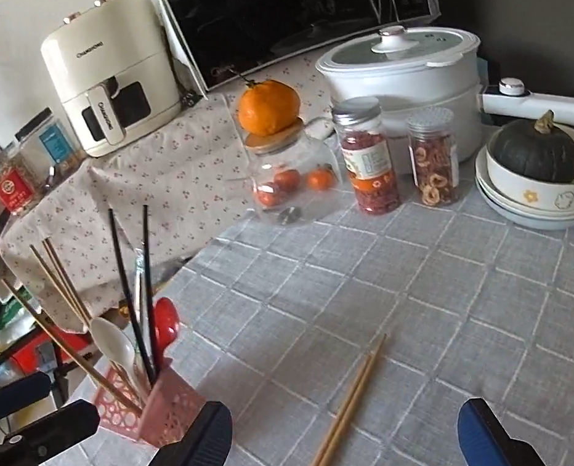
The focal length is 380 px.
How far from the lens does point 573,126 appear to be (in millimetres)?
383

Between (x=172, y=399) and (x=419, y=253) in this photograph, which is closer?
(x=172, y=399)

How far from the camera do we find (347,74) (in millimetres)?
452

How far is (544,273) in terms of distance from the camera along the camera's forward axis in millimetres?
326

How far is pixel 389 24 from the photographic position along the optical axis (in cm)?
62.4

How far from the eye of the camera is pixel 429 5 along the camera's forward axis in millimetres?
608

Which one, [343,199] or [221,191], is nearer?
[343,199]

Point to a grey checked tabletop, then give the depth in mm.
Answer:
[499,305], 321 mm

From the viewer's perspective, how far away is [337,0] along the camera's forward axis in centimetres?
59.1

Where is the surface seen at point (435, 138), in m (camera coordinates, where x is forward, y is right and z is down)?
(0.406, 0.165, -0.115)

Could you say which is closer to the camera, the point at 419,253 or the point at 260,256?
the point at 419,253

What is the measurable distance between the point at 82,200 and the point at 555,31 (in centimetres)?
95.4

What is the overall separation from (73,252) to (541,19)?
1044 mm

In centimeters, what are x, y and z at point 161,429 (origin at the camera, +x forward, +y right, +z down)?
(27.4, -11.1, 15.7)

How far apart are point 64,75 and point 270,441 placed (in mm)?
703

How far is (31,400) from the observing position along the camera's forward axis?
19.3cm

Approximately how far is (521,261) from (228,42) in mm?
552

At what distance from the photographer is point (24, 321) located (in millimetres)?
755
